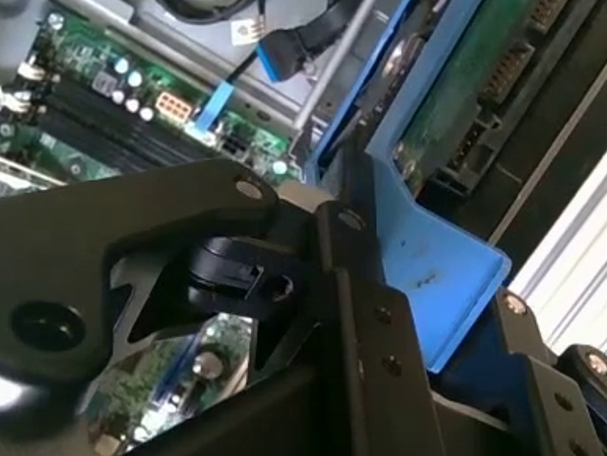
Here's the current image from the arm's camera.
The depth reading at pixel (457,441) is 8.4 centimeters.
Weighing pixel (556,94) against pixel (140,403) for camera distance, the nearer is pixel (556,94).
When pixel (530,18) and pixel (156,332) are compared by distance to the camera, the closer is pixel (156,332).
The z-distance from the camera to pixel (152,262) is 9.6 centimeters.
